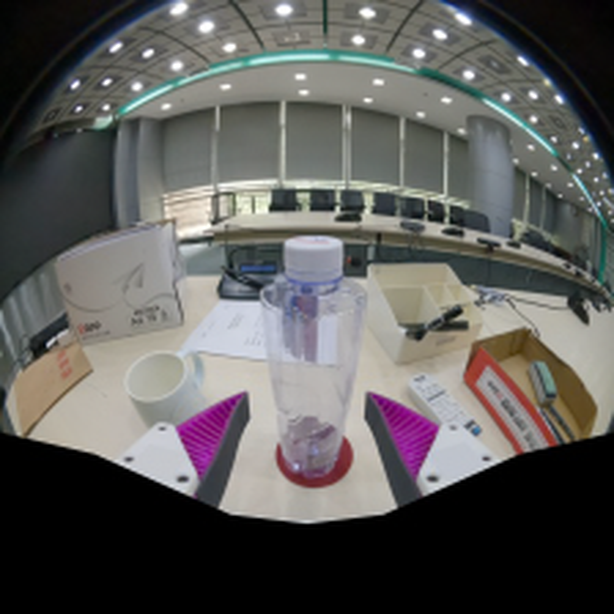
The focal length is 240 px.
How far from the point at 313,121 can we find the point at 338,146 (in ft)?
2.575

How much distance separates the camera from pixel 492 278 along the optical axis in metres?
2.894

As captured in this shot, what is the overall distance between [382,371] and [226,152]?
5221 mm

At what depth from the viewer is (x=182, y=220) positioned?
14.743ft

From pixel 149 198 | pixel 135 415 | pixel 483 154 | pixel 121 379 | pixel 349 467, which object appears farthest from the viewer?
pixel 149 198

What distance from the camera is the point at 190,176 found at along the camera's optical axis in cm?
408.1

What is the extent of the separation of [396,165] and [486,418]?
5.738 m

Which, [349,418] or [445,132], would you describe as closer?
[349,418]

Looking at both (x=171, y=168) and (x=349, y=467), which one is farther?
(x=171, y=168)

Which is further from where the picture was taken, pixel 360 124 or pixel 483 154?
pixel 360 124

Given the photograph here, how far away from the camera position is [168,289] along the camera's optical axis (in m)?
0.429

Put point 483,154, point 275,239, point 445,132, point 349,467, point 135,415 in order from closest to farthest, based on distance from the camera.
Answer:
point 349,467, point 135,415, point 275,239, point 483,154, point 445,132

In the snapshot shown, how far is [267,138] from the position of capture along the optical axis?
13.101ft

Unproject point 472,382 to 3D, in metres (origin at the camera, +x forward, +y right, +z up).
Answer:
(0.311, 0.272, -0.127)

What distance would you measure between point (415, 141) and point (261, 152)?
3591 millimetres

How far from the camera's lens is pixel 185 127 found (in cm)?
349.6

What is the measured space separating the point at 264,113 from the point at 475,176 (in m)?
4.390

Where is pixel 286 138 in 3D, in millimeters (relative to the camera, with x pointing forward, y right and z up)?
(4057, -457, 3465)

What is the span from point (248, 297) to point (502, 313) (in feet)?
2.416

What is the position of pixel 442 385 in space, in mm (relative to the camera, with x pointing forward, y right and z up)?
(333, 220, -130)

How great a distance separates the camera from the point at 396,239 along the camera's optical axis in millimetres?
1619

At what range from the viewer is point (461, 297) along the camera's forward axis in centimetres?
45.2

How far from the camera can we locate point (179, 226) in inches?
178.40
